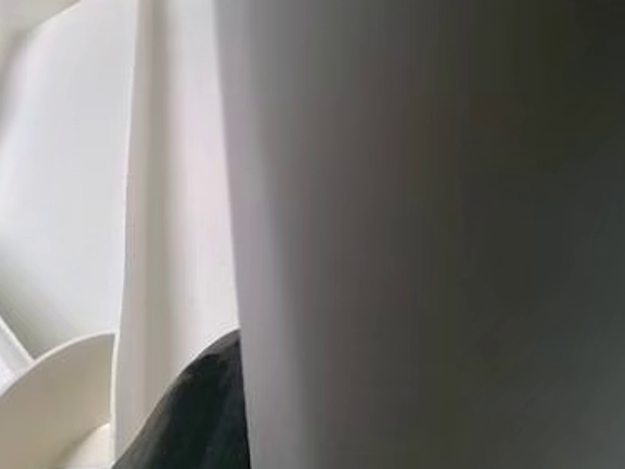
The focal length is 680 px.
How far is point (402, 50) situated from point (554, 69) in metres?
0.010

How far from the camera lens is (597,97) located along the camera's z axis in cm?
4.5

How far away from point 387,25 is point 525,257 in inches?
0.78

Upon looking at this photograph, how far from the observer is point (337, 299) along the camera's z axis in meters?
0.056

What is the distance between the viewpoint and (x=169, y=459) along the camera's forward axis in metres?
0.062

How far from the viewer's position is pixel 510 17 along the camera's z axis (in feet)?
0.145

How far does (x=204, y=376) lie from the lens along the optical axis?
71 mm

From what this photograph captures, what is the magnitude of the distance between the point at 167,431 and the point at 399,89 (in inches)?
1.54

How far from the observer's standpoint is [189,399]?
6.8 cm

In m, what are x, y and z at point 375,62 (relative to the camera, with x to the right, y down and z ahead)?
(0.004, -0.012, 0.048)

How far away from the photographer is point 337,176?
0.053 m

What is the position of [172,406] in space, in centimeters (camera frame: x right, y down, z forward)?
(-1.4, 1.7, 6.8)

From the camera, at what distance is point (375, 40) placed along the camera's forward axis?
4.8 centimetres

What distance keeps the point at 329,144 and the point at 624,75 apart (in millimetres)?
21

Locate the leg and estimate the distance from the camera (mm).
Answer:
(484,299), 53 mm
